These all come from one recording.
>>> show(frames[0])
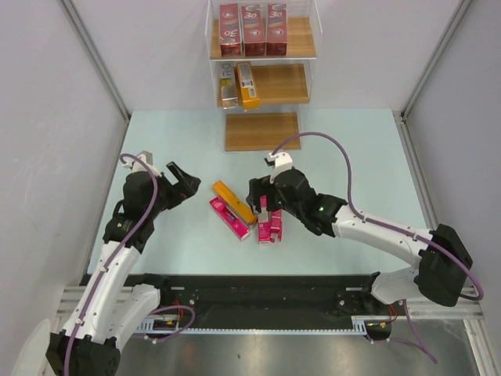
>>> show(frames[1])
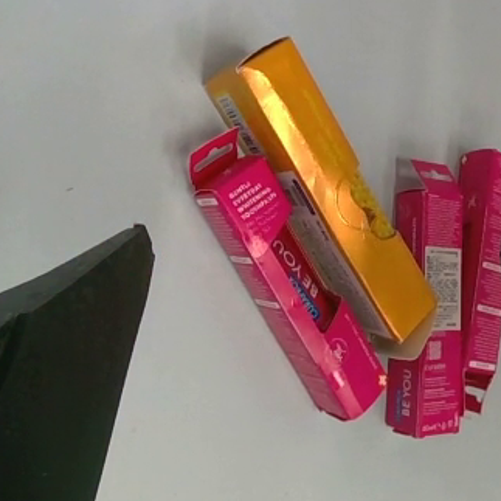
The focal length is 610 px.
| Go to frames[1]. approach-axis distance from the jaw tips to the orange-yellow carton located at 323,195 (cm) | 12 |
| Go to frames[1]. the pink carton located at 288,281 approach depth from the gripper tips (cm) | 8 |
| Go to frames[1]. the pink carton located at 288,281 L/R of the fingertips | left |
